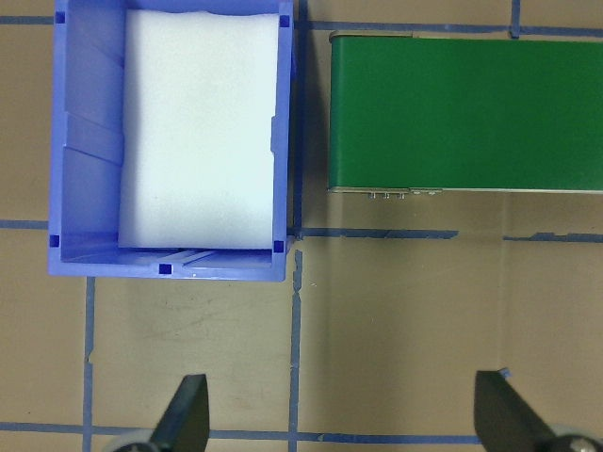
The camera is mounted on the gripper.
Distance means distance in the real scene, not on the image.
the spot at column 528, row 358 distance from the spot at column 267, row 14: 488 mm
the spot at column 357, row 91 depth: 427 mm
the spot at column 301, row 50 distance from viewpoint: 499 mm
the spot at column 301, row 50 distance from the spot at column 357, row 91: 115 mm
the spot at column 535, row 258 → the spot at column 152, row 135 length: 454 mm
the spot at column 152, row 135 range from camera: 480 mm
